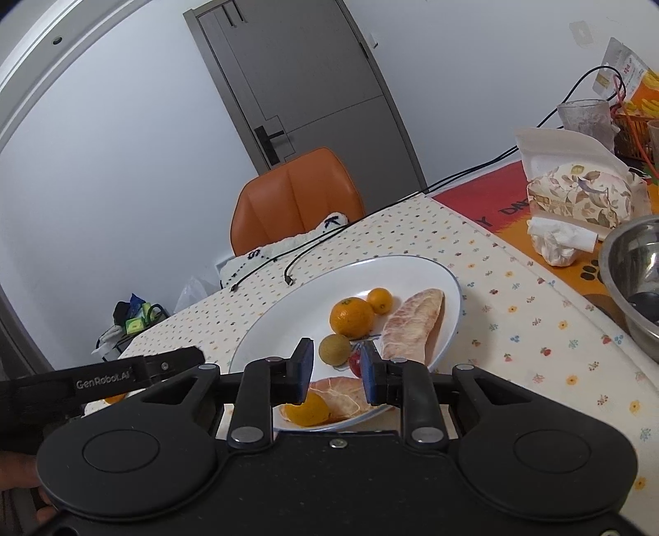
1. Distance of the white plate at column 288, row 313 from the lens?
Looks like 0.32 meters.
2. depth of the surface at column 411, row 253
It's about 0.39 meters away.
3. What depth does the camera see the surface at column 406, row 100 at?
The camera is 1.42 meters from the surface at column 406, row 100.
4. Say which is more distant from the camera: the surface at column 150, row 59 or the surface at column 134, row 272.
The surface at column 134, row 272 sits farther back.
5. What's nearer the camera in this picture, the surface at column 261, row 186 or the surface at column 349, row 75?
The surface at column 261, row 186 is nearer the lens.
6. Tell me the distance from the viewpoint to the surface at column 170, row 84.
It's about 1.35 meters away.
